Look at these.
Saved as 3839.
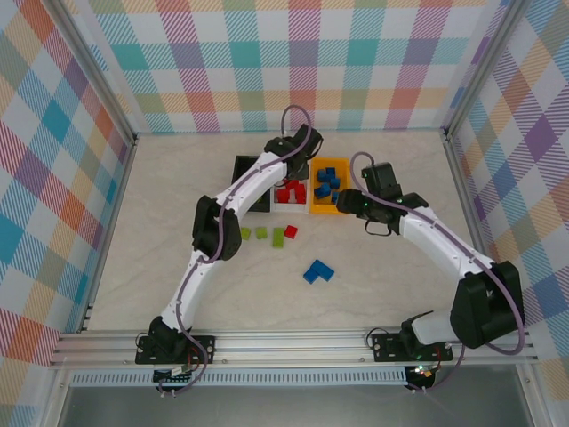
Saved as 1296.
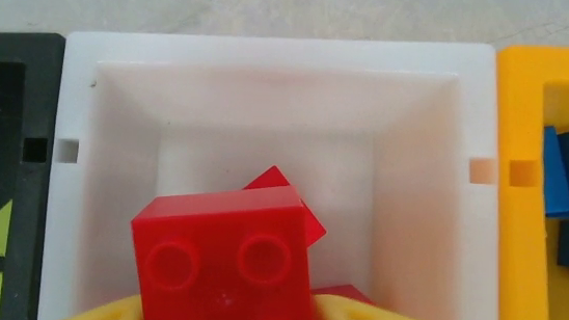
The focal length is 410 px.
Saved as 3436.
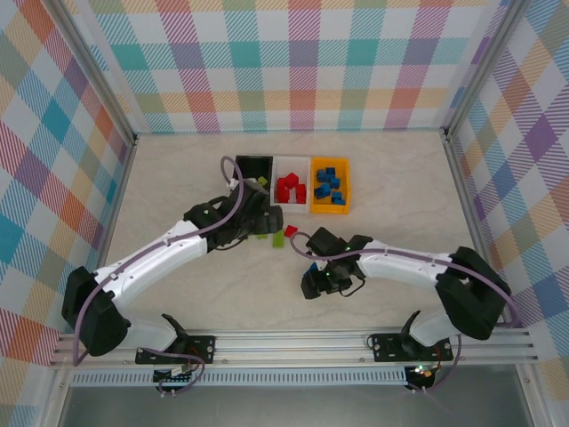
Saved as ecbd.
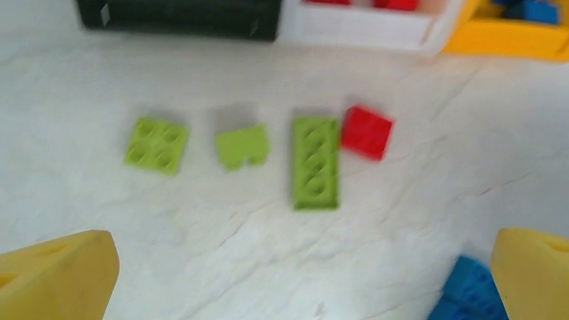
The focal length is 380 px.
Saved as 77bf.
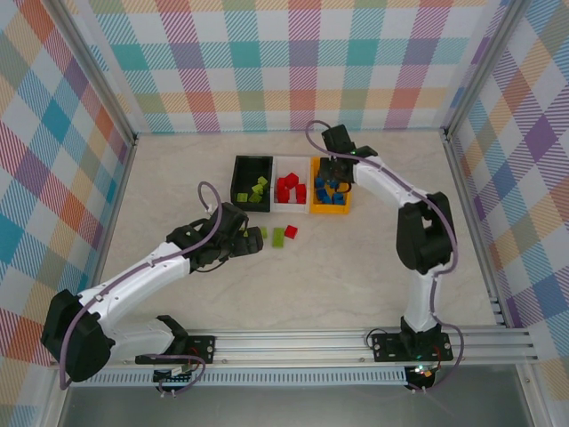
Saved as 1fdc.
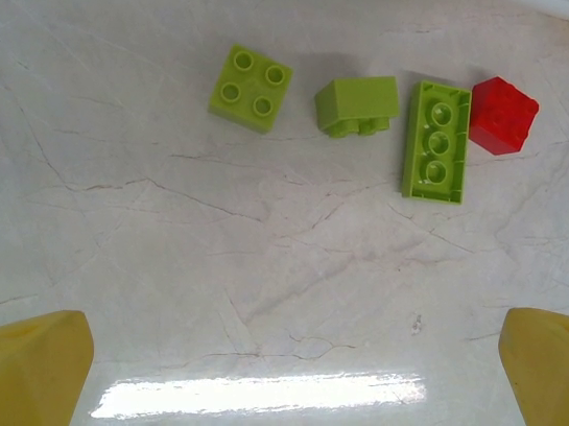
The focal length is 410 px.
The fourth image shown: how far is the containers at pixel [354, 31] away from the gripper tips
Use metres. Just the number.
0.188
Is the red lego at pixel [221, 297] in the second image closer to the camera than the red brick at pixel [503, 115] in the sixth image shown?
yes
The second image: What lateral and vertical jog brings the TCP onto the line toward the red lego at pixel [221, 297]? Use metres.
0.003 to the left; 0.015 up
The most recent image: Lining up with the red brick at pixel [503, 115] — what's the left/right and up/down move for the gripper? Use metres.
0.115 to the right; 0.005 up
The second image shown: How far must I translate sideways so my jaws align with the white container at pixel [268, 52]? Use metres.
0.010 to the right
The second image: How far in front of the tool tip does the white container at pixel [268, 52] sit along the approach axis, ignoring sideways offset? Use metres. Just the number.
0.047
